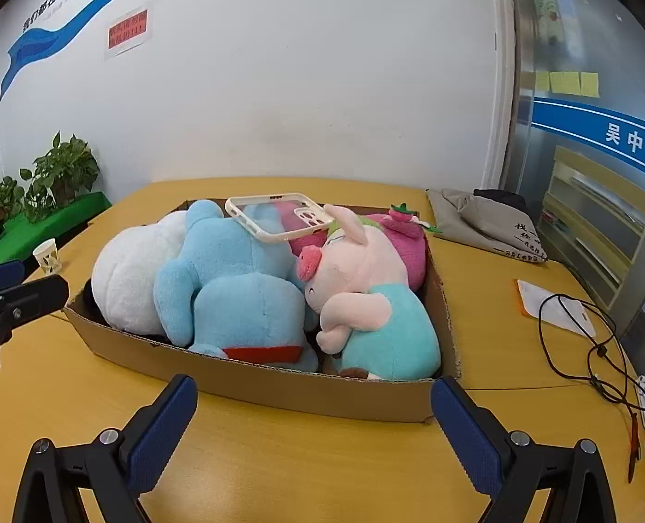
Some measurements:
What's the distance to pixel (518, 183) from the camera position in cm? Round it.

approximately 74 cm

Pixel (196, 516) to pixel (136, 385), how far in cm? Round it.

approximately 16 cm

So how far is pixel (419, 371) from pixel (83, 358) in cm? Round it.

approximately 39 cm

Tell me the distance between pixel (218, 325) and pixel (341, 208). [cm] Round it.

approximately 14 cm

